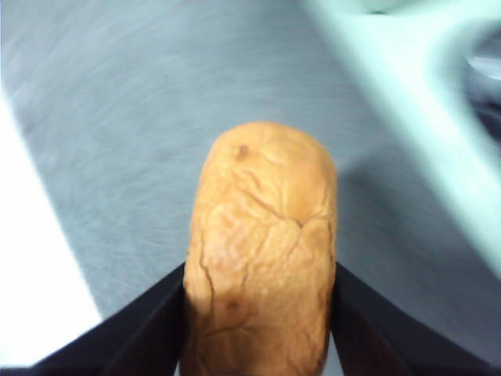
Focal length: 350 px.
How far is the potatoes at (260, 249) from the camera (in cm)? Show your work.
True size: about 4.0 cm
Edges: (189, 247), (335, 252)
Apparent size = sqrt((335 - 189)^2 + (252 - 247)^2) = 146 px
Depth = focal length * true size / apparent size = 350 * 4.0 / 146 = 9.6 cm
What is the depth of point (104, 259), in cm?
23.3
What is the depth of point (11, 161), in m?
0.255
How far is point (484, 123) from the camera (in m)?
0.152
